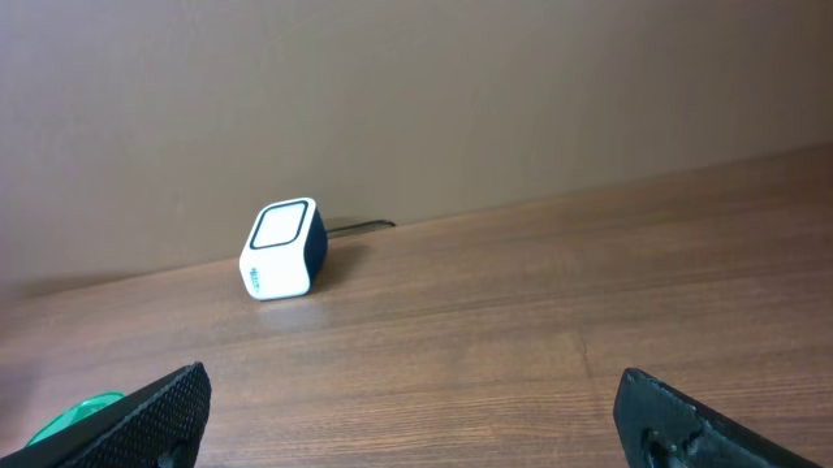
<question>State the distance between the gripper fingertips and the white barcode scanner @ column 284, row 251. In cm, please. Answer in JSON.</question>
<answer>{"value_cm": 44.4}</answer>
